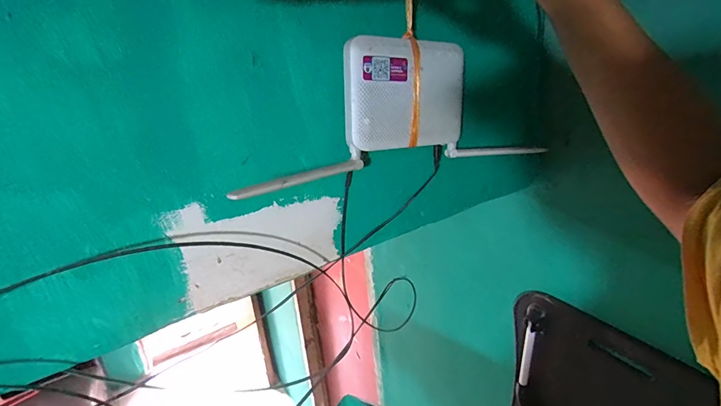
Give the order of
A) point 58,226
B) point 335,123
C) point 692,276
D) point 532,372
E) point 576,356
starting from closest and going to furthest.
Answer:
point 692,276, point 58,226, point 335,123, point 576,356, point 532,372

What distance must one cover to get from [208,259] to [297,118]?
0.178m

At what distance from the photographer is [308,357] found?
7.730 feet

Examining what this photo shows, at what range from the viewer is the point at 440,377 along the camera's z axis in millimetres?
1144

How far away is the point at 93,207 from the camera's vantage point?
0.326m

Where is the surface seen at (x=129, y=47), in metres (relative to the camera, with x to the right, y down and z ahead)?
(-0.196, -0.132, 0.317)

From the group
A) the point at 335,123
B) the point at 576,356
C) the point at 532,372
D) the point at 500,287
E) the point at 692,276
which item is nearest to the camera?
the point at 692,276

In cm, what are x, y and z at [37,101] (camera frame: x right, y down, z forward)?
(-25.1, -7.9, 29.1)

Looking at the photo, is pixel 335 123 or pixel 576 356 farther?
pixel 576 356

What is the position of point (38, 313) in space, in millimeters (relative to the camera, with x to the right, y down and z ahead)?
(-277, 95, 321)

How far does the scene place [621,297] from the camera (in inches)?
26.04

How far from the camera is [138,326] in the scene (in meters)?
0.367

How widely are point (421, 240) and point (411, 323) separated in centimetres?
29.6

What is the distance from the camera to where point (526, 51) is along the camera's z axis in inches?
19.63

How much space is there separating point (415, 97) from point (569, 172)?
12.78 inches

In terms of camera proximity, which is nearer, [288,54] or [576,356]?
[288,54]

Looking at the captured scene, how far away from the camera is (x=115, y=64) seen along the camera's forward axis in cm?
31.4

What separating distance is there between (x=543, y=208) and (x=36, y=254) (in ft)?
2.338

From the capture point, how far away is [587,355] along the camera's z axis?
66.6 centimetres

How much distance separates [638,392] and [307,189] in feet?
2.083

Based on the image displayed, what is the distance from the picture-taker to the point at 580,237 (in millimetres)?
660

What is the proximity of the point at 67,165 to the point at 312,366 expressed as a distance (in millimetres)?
2327

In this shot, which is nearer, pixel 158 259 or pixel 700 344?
pixel 700 344
